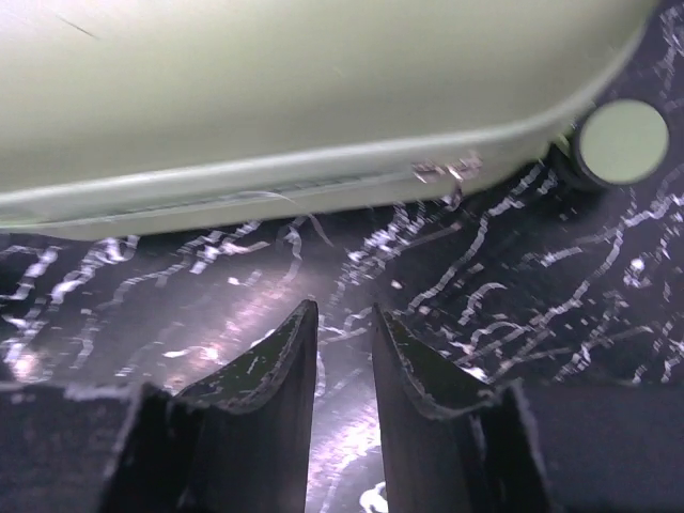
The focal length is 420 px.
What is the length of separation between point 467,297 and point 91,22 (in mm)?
255

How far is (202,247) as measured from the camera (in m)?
0.337

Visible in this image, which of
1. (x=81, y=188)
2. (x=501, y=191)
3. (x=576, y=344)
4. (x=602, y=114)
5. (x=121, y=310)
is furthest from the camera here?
(x=121, y=310)

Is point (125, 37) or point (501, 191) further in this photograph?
point (501, 191)

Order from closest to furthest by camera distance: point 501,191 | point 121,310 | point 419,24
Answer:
point 419,24 < point 501,191 < point 121,310

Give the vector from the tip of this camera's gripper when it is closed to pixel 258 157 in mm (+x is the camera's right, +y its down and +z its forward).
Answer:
(-32, -59, 10)

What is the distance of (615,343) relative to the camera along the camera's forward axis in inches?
10.79

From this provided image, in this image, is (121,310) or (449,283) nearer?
(449,283)

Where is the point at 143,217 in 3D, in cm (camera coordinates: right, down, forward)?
(-11.7, -2.5, 24.1)

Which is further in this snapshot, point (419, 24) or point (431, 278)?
point (431, 278)

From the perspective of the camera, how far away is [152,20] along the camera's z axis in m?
0.124

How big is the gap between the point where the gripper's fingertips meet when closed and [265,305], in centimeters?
18.2

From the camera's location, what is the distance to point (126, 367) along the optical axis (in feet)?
1.090

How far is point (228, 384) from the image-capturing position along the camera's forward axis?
0.078m

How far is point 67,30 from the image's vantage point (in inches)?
5.13

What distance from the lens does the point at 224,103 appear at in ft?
0.444

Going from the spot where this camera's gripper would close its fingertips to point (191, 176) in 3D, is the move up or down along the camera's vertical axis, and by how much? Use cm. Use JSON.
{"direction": "up", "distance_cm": 5.5}

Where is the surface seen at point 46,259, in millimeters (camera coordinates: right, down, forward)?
(-262, -2, 362)

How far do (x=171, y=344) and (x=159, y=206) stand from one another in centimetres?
14.7

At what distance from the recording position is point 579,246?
0.288 meters

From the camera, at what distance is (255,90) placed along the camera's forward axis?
13.1cm

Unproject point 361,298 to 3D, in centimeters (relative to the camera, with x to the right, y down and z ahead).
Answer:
(1.1, 2.8, 30.8)

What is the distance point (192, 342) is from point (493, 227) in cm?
24.3

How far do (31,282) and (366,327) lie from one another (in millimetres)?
295

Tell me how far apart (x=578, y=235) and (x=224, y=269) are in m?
0.262

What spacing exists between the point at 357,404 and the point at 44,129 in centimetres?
24.0

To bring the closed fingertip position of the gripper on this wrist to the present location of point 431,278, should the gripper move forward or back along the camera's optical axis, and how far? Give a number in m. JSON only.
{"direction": "forward", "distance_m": 0.153}
